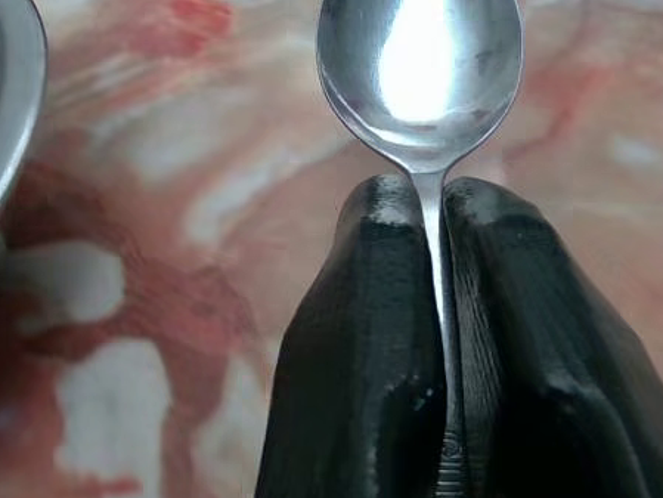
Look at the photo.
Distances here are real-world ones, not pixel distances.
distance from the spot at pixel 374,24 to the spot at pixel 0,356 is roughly 3.9in
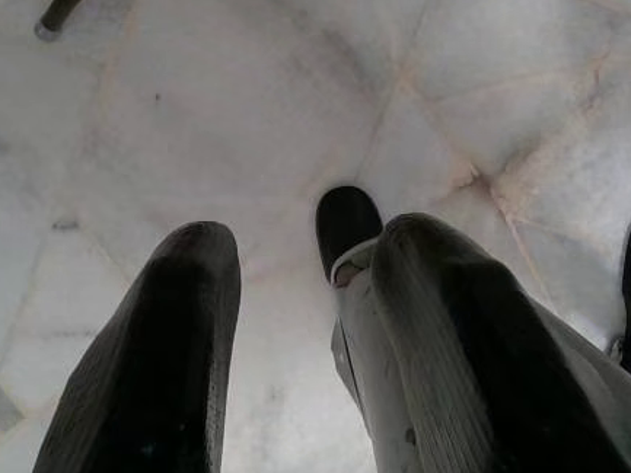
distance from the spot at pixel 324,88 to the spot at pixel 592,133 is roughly 11.2in
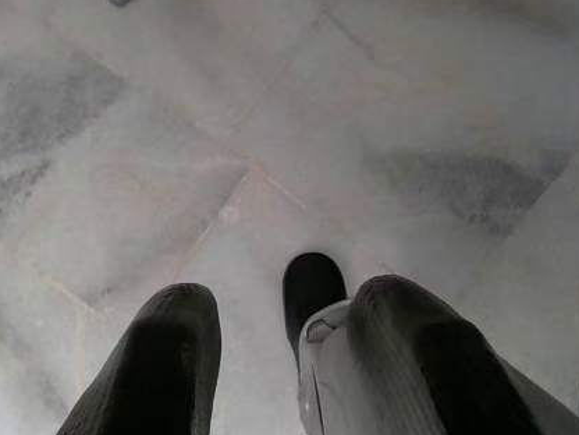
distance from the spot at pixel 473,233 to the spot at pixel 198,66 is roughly 14.6in
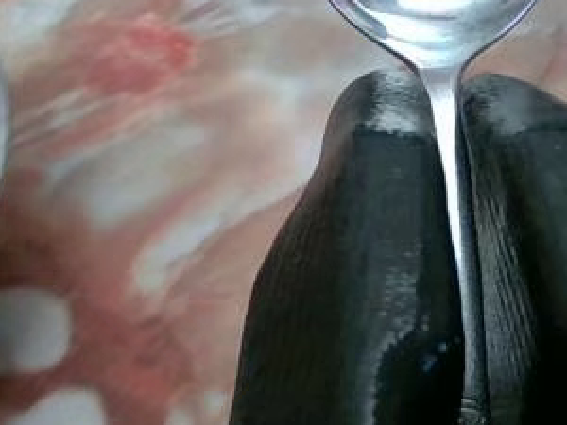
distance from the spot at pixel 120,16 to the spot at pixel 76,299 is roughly 4.5in
